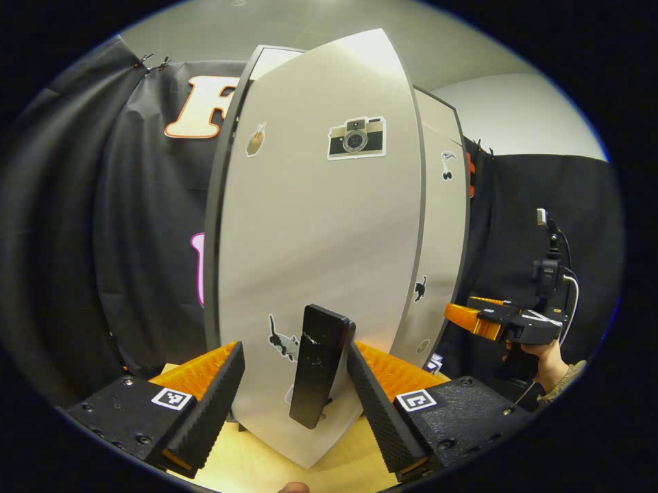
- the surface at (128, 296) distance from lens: 0.407 m
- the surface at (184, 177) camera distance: 0.456 m
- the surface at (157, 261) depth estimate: 0.447 m
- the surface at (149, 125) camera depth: 0.377 m
